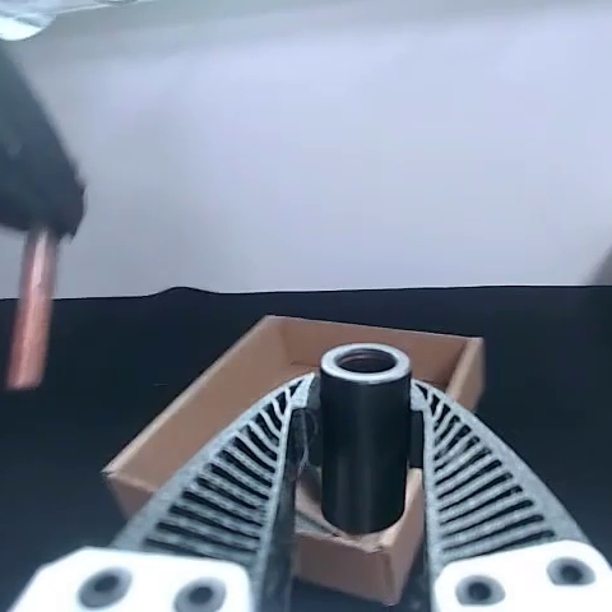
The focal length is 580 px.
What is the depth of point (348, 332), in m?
0.380
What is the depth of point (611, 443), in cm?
32.4
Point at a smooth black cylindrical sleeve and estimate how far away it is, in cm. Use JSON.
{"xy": [364, 376], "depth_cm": 11.6}
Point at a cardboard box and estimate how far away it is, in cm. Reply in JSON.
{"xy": [370, 566], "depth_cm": 24.9}
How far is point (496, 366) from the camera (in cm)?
39.5
